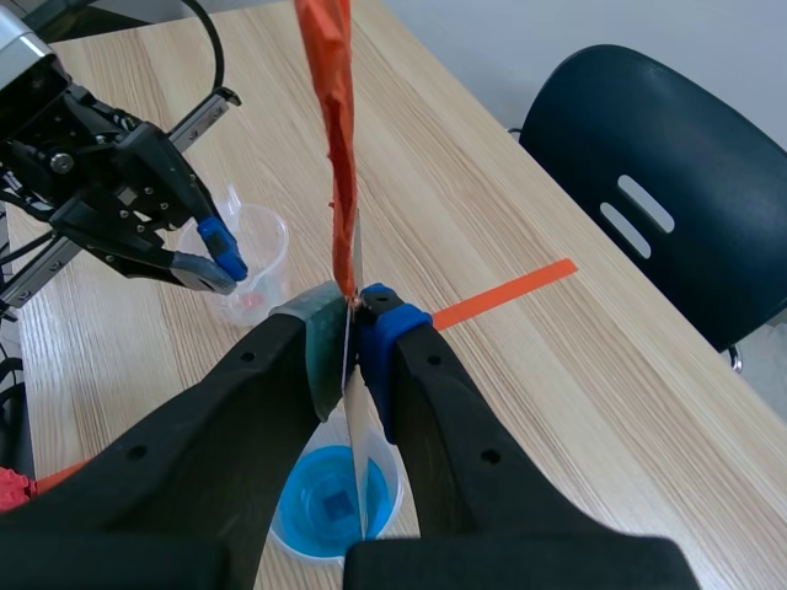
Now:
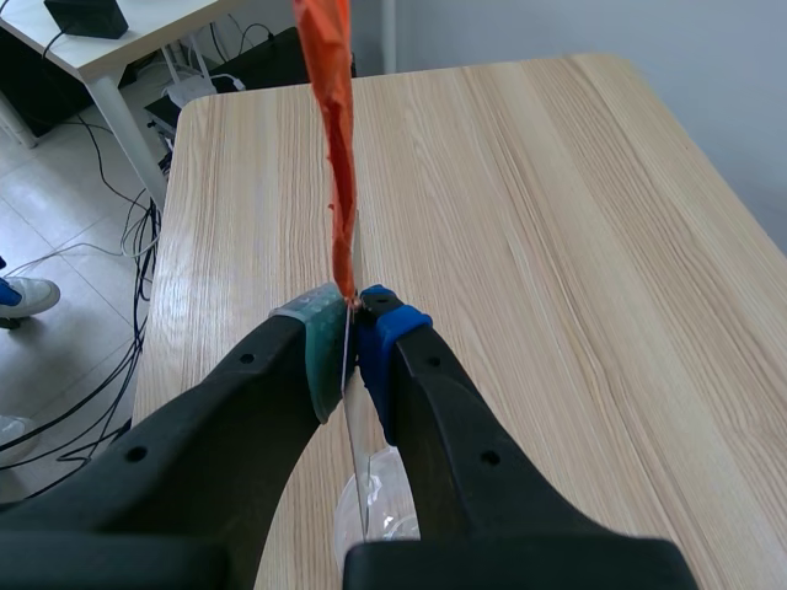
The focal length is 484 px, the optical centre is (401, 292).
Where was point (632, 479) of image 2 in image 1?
[391, 236]
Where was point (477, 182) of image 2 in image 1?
[266, 89]
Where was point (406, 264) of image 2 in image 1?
[220, 149]
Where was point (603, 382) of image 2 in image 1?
[368, 190]
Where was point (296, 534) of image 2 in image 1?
[172, 315]
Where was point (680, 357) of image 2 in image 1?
[417, 167]
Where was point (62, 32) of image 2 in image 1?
out of view
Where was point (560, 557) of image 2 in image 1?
on the gripper
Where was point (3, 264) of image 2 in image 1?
out of view
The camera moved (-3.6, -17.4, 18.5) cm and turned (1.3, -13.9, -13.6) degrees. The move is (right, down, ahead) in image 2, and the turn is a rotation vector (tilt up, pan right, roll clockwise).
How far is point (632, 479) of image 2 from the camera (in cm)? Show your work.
Same point in image 1: (391, 236)
Lens distortion: small
Corrected for the turn = (391, 236) rotated by (-1.3, 13.9, 13.6) degrees = (522, 259)
Shift in y = 259 - 479 = -220 px
Pixels from centre = 259 - 292 = -33 px
Depth = (focal length · move down - pixels from centre · move ahead) / shift = (484 · (-17.4) - (-33) · 18.5) / (-220) = (-8421.6 - (-610.5)) / (-220) = -7811.1 / (-220) = 35.5 cm
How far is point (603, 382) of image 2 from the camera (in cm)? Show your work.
Same point in image 1: (368, 190)
Lens distortion: small
Corrected for the turn = (368, 190) rotated by (-1.3, 13.9, 13.6) degrees = (509, 209)
Shift in y = 209 - 382 = -173 px
Pixels from centre = 209 - 292 = -83 px
Depth = (focal length · move down - pixels from centre · move ahead) / shift = (484 · (-17.4) - (-83) · 18.5) / (-173) = (-8421.6 - (-1535.5)) / (-173) = -6886.1 / (-173) = 39.8 cm
